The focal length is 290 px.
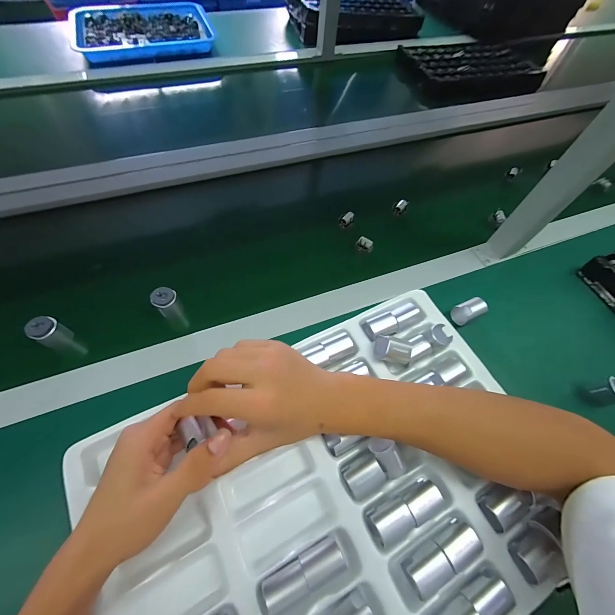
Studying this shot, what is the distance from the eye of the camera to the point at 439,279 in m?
0.457

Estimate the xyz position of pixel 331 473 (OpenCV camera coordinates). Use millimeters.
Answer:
(24, 169, 299)

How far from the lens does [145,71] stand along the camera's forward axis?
70.0 cm

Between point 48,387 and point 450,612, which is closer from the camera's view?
point 450,612

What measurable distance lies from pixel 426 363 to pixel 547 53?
139.8 cm

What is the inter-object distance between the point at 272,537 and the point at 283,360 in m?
0.173

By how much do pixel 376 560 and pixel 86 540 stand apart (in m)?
0.239

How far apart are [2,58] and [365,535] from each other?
1383 mm

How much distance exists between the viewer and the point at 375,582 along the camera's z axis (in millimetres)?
262

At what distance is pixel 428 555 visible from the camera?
267mm

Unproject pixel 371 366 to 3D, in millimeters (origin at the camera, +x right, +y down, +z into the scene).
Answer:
(78, 72, 359)

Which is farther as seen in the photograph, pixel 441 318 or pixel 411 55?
pixel 411 55

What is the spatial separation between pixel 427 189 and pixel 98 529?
81.7 centimetres

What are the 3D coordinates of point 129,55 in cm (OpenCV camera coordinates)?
(-42.6, -60.3, 70.1)

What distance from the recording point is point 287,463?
320 millimetres

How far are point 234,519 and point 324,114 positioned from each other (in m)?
1.007

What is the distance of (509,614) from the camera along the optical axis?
0.253 metres

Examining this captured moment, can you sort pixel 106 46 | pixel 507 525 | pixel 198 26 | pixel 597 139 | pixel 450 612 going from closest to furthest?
pixel 450 612
pixel 507 525
pixel 597 139
pixel 106 46
pixel 198 26

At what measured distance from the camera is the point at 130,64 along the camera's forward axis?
69.4cm

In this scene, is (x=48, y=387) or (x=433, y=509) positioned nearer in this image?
(x=433, y=509)

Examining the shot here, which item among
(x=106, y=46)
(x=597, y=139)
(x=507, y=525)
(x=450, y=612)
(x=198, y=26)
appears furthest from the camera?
(x=198, y=26)

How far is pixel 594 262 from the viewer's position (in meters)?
0.459

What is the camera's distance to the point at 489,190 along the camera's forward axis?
0.605 meters
